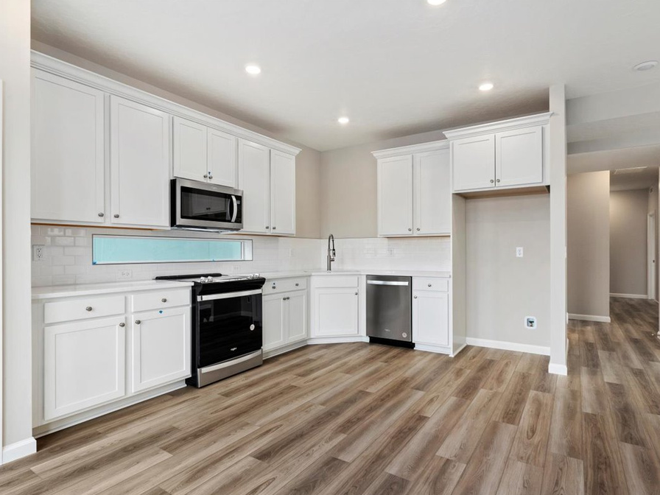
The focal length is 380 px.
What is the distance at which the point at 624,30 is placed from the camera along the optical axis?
8.46 ft

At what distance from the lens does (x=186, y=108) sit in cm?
347

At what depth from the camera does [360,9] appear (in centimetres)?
243

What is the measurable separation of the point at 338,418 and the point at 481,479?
1.03 m

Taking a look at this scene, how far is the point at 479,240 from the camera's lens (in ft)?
15.0

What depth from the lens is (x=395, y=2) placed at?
236cm

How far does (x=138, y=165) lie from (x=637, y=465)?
391 centimetres

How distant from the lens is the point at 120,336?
2.77m

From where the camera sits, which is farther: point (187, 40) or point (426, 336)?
point (426, 336)

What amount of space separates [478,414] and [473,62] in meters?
2.77

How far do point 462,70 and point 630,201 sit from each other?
8160 mm

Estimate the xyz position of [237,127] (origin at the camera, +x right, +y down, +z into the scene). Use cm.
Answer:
(-95, -125, 396)

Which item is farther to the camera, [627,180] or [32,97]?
[627,180]

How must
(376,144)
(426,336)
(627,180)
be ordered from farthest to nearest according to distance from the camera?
(627,180), (376,144), (426,336)

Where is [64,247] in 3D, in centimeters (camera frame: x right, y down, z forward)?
(-201, 0, 294)

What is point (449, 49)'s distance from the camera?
2893 millimetres

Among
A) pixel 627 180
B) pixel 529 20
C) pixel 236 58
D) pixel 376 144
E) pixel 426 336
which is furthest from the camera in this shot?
pixel 627 180

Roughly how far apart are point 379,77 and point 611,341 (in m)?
4.41

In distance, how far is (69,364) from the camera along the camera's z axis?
2.52 meters

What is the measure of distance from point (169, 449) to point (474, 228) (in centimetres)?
388

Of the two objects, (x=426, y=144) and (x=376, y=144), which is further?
(x=376, y=144)

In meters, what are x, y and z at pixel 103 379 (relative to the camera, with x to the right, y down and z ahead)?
(-1.57, 0.92, 2.68)

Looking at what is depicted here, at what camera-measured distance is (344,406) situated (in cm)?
284
